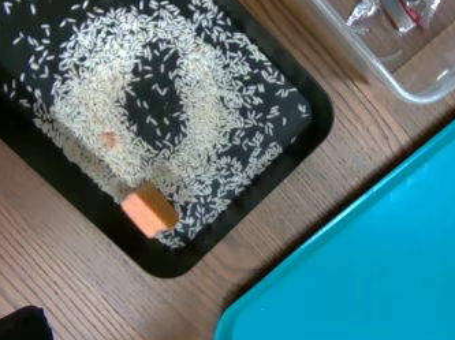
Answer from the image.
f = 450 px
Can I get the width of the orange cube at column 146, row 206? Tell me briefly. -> The true width of the orange cube at column 146, row 206 is 4 cm.
